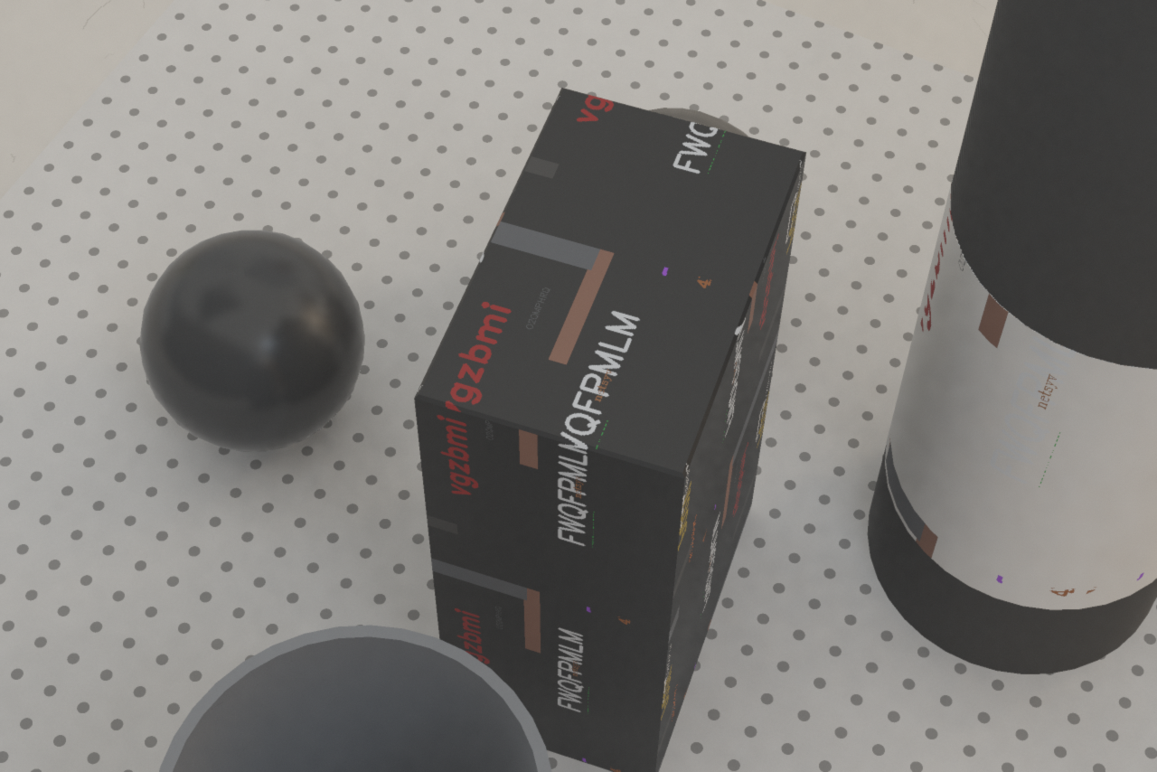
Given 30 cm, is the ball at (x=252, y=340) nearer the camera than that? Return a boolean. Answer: false
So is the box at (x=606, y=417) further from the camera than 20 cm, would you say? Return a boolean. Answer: true
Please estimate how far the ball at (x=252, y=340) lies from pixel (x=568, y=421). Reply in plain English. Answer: Going straight from the ball at (x=252, y=340) to pixel (x=568, y=421) covers 16.7 cm.
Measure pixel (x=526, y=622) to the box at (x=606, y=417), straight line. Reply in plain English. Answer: Pixel (x=526, y=622) and the box at (x=606, y=417) sit about 9.2 cm from each other.
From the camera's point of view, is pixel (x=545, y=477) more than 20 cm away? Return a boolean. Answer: true
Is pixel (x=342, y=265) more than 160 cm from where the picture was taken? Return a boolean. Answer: false
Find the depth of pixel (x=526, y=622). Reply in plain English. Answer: Pixel (x=526, y=622) has a depth from the camera of 50.5 cm.
